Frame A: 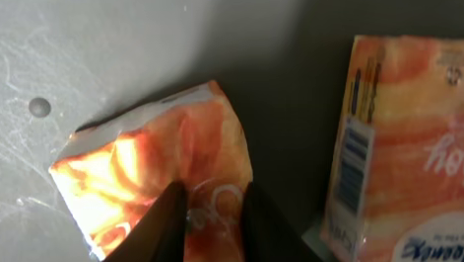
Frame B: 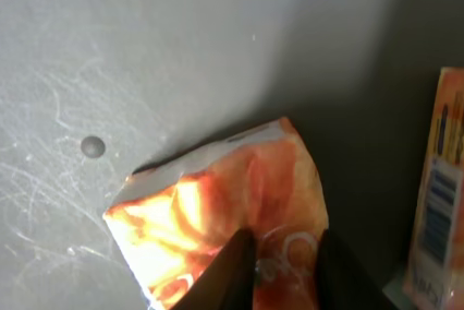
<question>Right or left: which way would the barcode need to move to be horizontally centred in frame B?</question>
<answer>left</answer>
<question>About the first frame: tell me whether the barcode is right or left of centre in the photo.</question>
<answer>right</answer>
